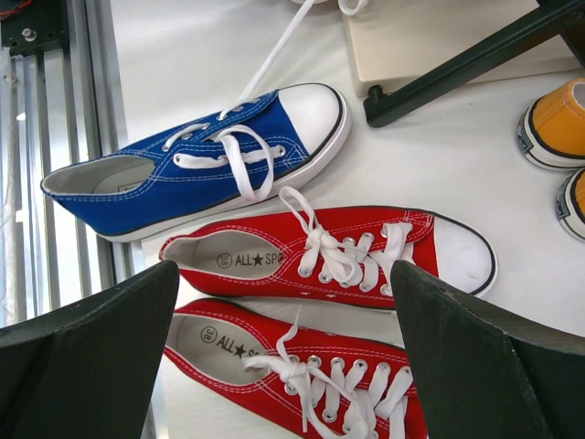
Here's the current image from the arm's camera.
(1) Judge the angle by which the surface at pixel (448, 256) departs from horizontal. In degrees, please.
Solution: 5 degrees
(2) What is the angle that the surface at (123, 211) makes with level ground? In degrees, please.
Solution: 67 degrees
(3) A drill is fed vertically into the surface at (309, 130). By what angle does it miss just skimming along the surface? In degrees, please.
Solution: 78 degrees
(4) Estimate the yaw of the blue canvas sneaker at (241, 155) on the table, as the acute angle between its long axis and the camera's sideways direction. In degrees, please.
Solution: 25 degrees
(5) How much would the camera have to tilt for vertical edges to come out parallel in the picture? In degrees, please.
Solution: 74 degrees
